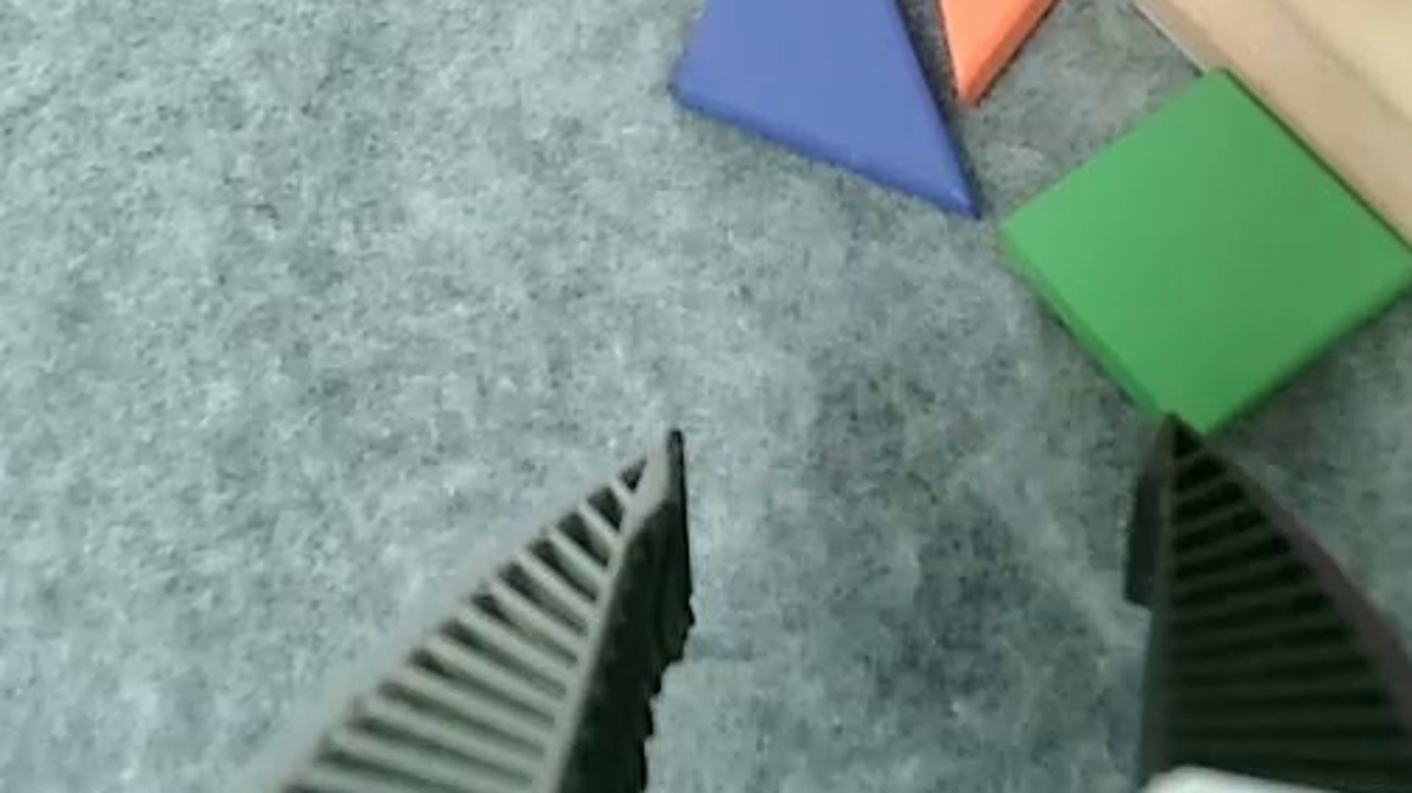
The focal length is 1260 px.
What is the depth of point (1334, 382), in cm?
15.4
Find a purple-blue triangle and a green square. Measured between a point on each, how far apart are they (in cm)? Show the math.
Purple-blue triangle: at (802, 54), depth: about 17.3 cm
Green square: at (1206, 256), depth: about 15.3 cm
Offset in the image plane: about 5.6 cm
Depth offset = 17.3 - 15.3 = 2.0 cm
Distance = sqrt(offset in the image plane^2 + depth offset^2) = sqrt(5.6^2 + 2.0^2) = 5.9 cm
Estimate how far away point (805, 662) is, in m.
0.15
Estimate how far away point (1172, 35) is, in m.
0.17
